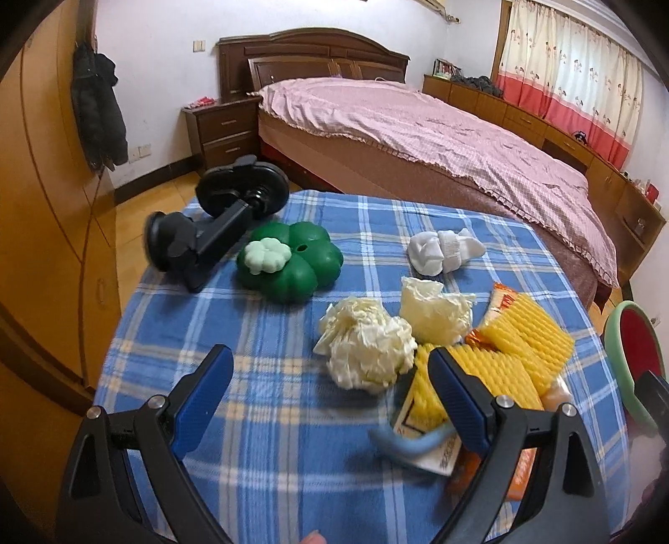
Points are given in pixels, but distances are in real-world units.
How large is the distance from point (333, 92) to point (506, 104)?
215.9 centimetres

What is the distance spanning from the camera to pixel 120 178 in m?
1.223

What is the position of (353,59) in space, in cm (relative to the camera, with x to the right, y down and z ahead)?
(19.5, -197.5, 170.8)

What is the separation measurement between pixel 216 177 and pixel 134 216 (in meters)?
1.492

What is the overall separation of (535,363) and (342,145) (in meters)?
1.062

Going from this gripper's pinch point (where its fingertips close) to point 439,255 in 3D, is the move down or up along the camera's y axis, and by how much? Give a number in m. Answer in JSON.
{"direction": "up", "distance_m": 0.055}

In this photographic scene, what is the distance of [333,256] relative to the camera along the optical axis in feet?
0.750

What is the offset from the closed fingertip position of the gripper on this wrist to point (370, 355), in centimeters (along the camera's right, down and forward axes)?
(2.3, 1.1, 1.4)

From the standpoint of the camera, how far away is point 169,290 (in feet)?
0.701

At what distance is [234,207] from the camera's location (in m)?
0.228

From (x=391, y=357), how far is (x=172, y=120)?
6.281 ft

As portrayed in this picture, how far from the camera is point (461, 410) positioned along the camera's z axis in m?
0.074

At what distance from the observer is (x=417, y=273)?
0.825 feet

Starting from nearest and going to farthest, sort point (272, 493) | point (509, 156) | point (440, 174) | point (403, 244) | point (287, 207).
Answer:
point (272, 493), point (403, 244), point (287, 207), point (440, 174), point (509, 156)

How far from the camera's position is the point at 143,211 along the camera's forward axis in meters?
1.255

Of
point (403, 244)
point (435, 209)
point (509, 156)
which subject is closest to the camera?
point (403, 244)

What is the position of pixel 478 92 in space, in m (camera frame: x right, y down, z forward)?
(1.720, -2.149, 2.050)

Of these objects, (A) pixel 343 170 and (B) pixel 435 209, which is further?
(A) pixel 343 170

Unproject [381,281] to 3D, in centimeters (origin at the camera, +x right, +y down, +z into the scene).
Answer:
(4.8, 0.5, 24.0)

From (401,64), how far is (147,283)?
10.267 feet

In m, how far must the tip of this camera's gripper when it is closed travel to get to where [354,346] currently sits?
0.025

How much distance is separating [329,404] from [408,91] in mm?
2543

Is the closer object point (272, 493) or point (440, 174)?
point (272, 493)

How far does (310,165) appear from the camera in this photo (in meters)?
1.223

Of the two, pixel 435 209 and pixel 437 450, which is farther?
pixel 435 209

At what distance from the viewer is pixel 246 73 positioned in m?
1.338

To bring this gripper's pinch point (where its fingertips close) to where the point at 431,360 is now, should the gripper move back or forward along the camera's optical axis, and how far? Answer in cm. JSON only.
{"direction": "back", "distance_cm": 2.7}
